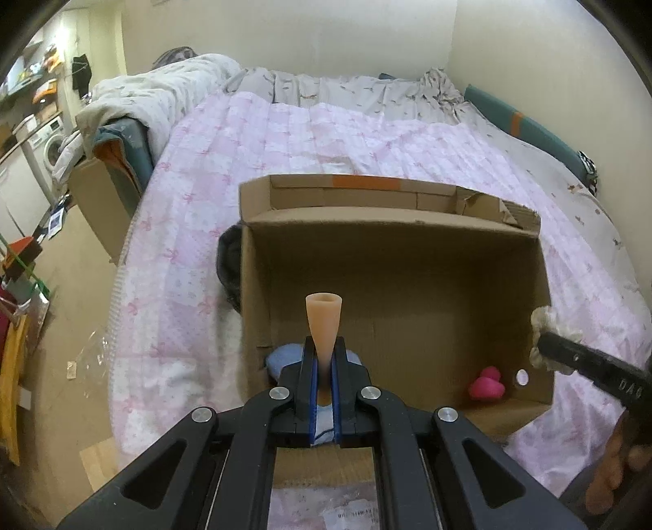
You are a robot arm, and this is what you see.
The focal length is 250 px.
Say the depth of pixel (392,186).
Depth: 13.3 inches.
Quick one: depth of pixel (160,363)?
About 8.9 inches from the camera.
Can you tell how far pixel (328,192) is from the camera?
Looks like 13.1 inches.
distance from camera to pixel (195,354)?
Its depth is about 9.7 inches.
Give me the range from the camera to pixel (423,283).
The camera is 10.7 inches from pixel (423,283).
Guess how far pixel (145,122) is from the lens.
Approximately 11.8 inches.
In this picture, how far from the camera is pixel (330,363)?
It's about 4.0 inches away.
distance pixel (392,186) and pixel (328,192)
It's about 3.7 inches.
